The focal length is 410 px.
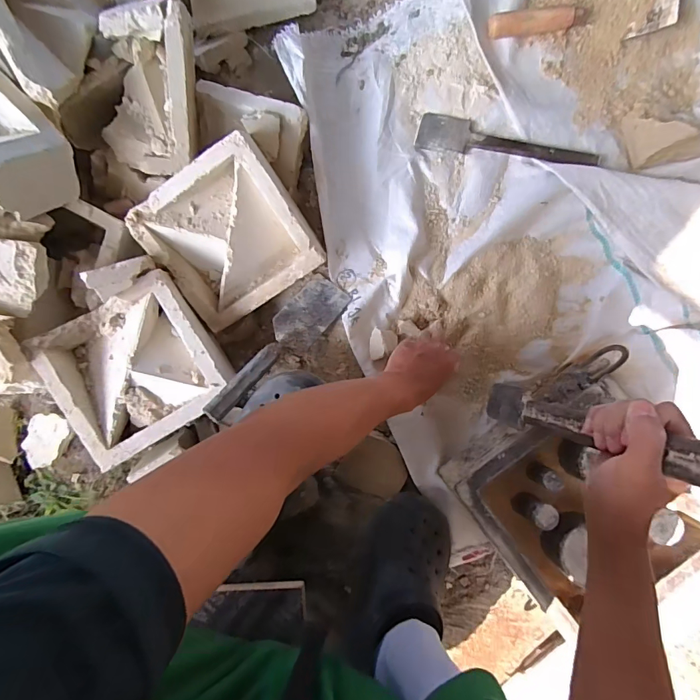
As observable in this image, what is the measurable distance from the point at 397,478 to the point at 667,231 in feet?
1.745

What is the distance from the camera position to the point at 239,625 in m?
0.490

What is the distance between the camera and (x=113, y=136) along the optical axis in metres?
0.556

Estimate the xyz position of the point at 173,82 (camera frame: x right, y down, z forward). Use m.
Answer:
(-0.222, -0.338, 0.518)

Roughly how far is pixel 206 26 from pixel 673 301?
0.820 meters

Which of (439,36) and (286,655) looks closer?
(286,655)

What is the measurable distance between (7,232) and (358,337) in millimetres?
472

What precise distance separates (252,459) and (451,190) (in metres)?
0.546

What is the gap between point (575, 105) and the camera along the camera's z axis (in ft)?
2.080

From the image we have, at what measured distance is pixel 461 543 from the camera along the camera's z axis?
59.5 cm

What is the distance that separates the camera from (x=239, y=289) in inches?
23.47

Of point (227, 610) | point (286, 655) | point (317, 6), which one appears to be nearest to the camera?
point (286, 655)

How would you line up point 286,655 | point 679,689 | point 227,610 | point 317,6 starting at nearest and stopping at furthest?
point 286,655 < point 227,610 < point 679,689 < point 317,6

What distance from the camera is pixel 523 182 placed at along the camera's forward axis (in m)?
0.627

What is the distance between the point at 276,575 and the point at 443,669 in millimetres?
263

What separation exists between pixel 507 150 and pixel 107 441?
0.712m

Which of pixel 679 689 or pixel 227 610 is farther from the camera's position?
pixel 679 689

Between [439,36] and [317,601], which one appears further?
[439,36]

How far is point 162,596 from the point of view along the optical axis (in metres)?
0.181

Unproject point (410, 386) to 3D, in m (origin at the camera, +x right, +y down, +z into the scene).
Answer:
(0.069, 0.042, 0.473)

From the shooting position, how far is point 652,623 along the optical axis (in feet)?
1.023

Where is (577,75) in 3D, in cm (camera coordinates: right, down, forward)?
(35.4, -42.7, 63.8)

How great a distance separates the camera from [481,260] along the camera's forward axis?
2.041 feet
